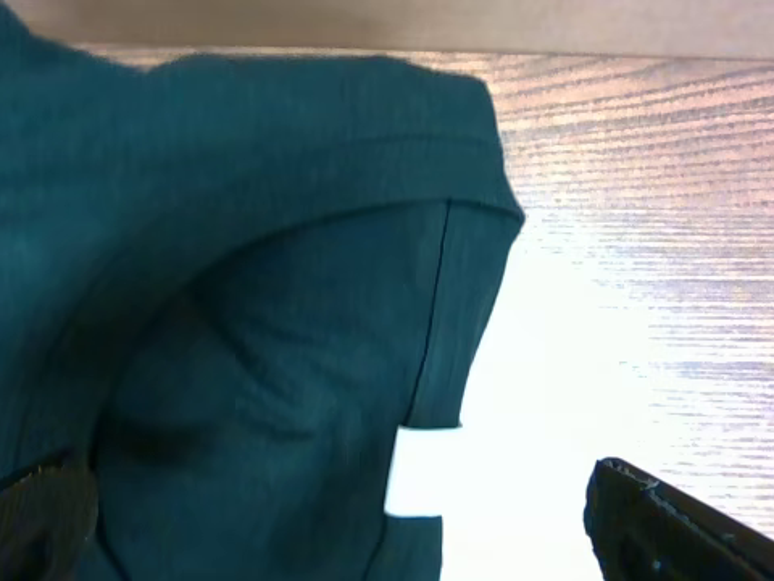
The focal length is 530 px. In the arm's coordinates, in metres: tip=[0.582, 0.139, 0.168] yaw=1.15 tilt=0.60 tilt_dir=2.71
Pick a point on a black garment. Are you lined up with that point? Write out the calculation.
Black garment: pixel (165, 265)
Where the gripper would land if lowered vertically: (335, 433)
Gap right in the picture ≈ -0.049 m
Gap up in the picture ≈ 0.049 m
Picture right, in the arm's axes = (cos(yaw), sin(yaw)) = (cos(1.15), sin(1.15)) = (0.408, 0.913)
Picture up, in the arm's axes = (-sin(yaw), cos(yaw)) = (-0.913, 0.408)
Move = gap right · picture right + gap up · picture up = -0.049 · (0.408, 0.913) + 0.049 · (-0.913, 0.408) = (-0.065, -0.025) m
Target = tip + move = (0.582, 0.139) + (-0.065, -0.025) = (0.517, 0.114) m
Length of the move = √((-0.065)² + (-0.025)²) = 0.070 m
Lined up (within 0.02 m)? 0.070 ≥ 0.02, so no
